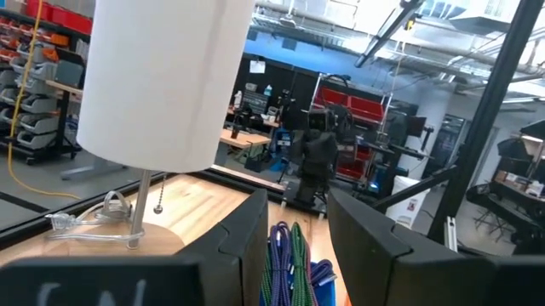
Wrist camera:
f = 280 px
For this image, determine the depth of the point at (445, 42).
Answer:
Roughly 158.3 inches.
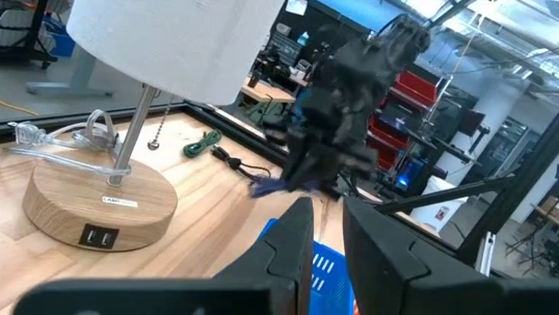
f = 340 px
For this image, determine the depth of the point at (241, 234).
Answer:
Roughly 18.2 inches.
